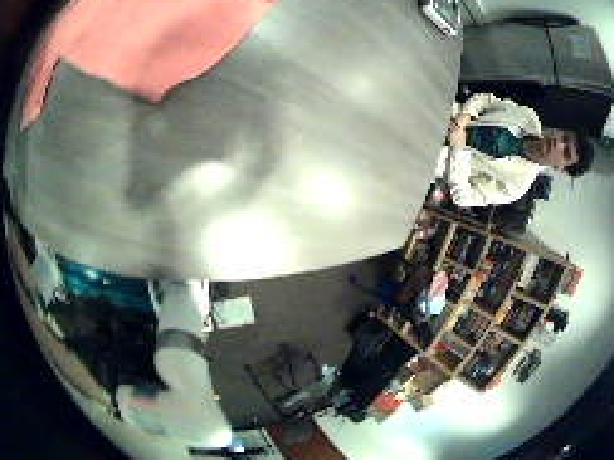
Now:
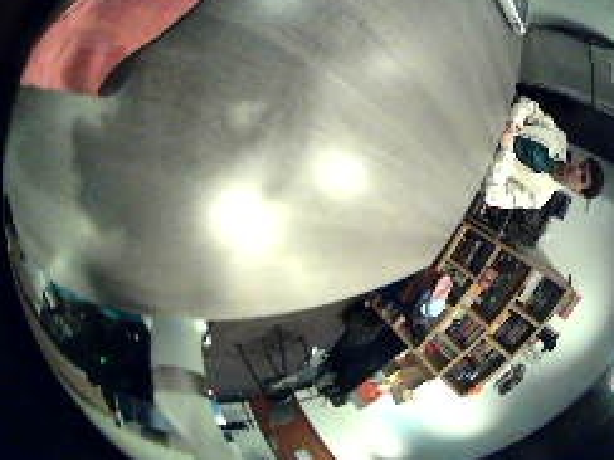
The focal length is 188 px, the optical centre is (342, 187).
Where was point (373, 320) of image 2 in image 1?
[379, 328]
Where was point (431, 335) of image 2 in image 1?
[439, 335]
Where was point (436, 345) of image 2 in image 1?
[446, 345]
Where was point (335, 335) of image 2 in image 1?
[345, 351]
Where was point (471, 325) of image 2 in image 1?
[477, 319]
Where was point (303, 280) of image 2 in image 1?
[283, 245]
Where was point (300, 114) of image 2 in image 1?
[268, 126]
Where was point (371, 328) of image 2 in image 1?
[378, 336]
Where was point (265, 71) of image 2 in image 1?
[246, 104]
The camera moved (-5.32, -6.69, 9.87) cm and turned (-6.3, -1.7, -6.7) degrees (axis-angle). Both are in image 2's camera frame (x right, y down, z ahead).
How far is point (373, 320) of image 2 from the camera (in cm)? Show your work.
Match in image 1: (379, 328)
Lens distortion: too large to triangulate
Depth: about 167.5 cm
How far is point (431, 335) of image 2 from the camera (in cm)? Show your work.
Match in image 1: (439, 335)
Lens distortion: too large to triangulate
Depth: about 152.7 cm
